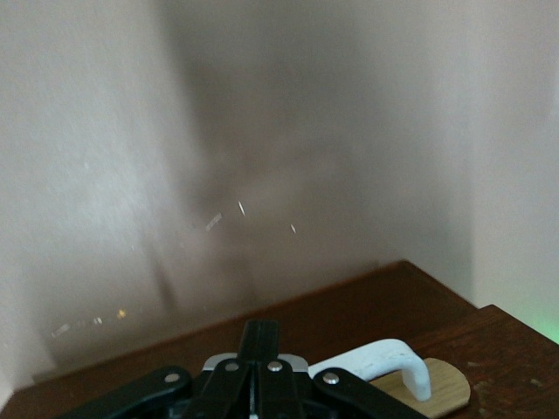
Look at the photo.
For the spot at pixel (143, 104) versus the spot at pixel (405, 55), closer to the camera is the spot at pixel (143, 104).
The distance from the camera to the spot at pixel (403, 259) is 32 cm.
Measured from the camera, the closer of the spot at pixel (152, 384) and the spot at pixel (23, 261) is the spot at pixel (152, 384).
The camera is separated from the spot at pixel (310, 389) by 11 cm.
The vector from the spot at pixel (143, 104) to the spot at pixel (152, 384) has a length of 19 cm.
